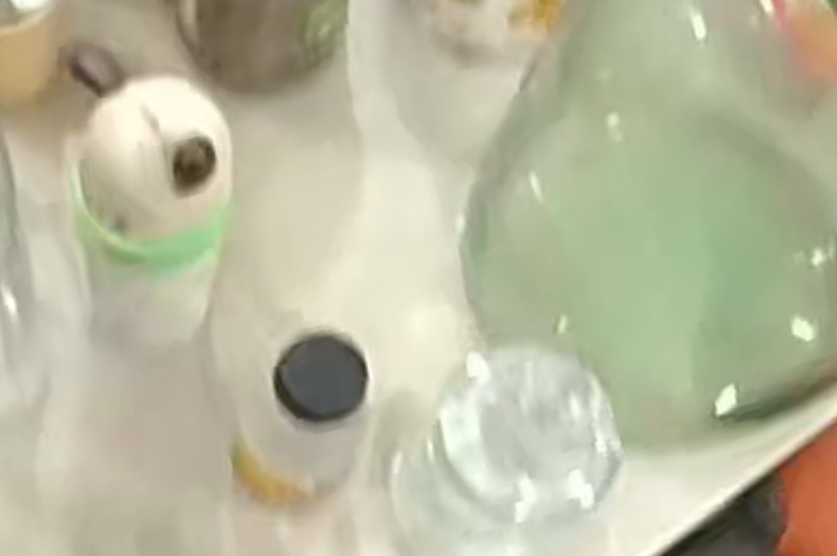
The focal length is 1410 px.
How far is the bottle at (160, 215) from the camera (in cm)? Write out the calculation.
Endpoints: (150, 74), (154, 349)
Actual span ~ 13.0 cm
Span in the image = sqrt((154 - 150)**2 + (349 - 74)**2) = 275 px
Depth = focal length * actual span / span in the image = 1410 * 13.0 / 275 = 66.7 cm
